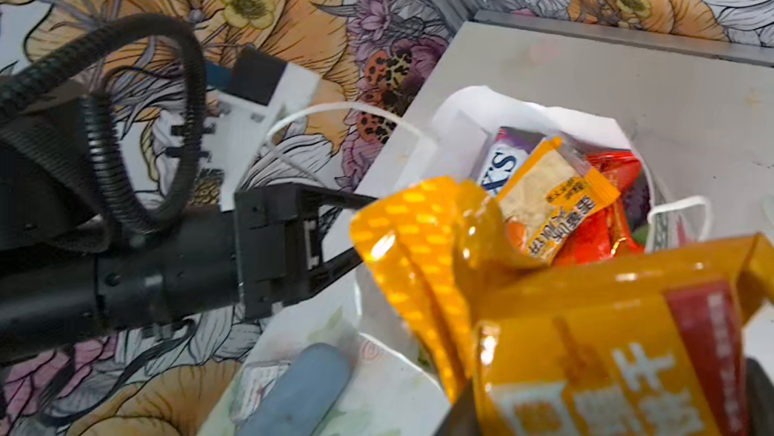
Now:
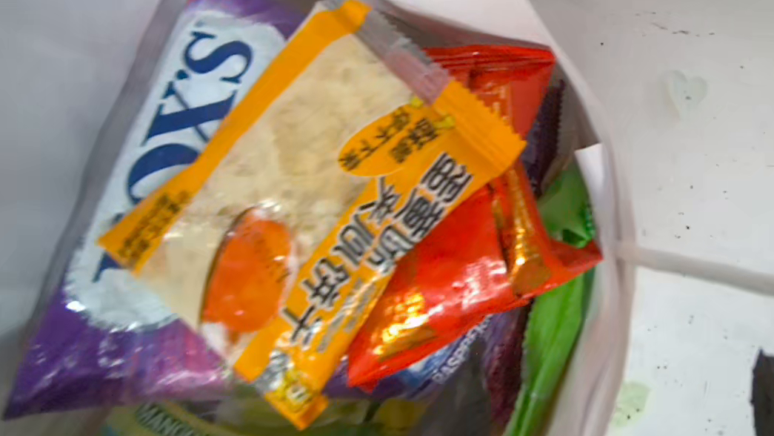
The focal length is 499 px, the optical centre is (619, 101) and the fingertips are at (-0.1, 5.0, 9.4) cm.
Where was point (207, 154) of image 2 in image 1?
[497, 197]
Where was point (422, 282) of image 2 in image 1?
[576, 252]
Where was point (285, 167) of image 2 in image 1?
[526, 200]
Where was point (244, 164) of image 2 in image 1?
[511, 198]
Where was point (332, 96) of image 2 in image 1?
[545, 173]
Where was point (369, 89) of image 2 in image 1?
[559, 171]
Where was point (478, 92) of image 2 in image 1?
[604, 173]
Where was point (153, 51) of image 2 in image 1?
[481, 160]
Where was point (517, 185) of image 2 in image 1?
[617, 212]
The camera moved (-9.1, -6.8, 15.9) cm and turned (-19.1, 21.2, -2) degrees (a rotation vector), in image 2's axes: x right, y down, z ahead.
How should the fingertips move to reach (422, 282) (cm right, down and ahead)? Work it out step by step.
Same point in image 1: (576, 252)
Lens distortion: small
Corrected for the turn = (576, 252) rotated by (19.1, -21.2, 2) degrees = (377, 81)
Disparity in y = 81 - 282 = -201 px
Pixels from centre = 81 - 101 = -20 px
Depth = (focal length * move down - pixels from centre * move ahead) / disparity = (499 * (-6.8) - (-20) * 15.9) / (-201) = (-3393.2 - (-318)) / (-201) = -3075.2 / (-201) = 15.3 cm
Right of the camera: about -6.0 cm
Down from the camera: about 5.2 cm
From the fingertips = (right, down, depth) - fingertips = (-6.0, 5.2, 15.3) - (-0.1, 5.0, 9.4) = (-5.9, 0.2, 5.9) cm
Between the fingers? no
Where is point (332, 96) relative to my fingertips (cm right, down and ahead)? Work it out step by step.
Same point in image 1: (545, 173)
Lens distortion: small, but non-square pixels can throw off triangulation
Depth: about 14.5 cm
Right of the camera = (x - centre x) * depth / focal length = (332 - 619) * 14.5 / 499 = -8.3 cm
Down from the camera = (y - centre y) * depth / focal length = (96 - 101) * 14.5 / 499 = -0.1 cm
From the fingertips = (right, down, depth) - fingertips = (-8.3, -0.1, 14.5) - (-0.1, 5.0, 9.4) = (-8.2, -5.1, 5.1) cm
Between the fingers? no
